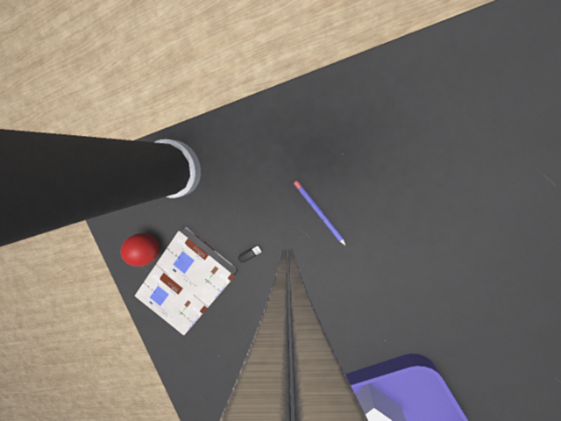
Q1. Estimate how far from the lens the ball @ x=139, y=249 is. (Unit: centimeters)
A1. Estimated at 34.3 centimeters.

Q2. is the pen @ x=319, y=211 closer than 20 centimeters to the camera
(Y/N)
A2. N

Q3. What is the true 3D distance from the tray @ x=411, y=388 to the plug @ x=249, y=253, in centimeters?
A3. 36.4 centimeters or so.

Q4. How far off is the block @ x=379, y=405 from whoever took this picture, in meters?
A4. 0.354 meters from the camera.

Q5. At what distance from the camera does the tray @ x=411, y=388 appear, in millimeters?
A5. The camera is 370 millimeters from the tray @ x=411, y=388.

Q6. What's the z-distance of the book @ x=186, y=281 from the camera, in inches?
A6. About 14.7 inches from the camera.

